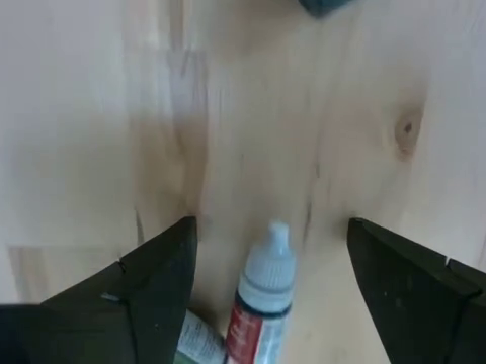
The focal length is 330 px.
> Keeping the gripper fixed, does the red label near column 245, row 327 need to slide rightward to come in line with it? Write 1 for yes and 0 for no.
1
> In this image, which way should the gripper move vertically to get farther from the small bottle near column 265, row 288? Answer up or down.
up
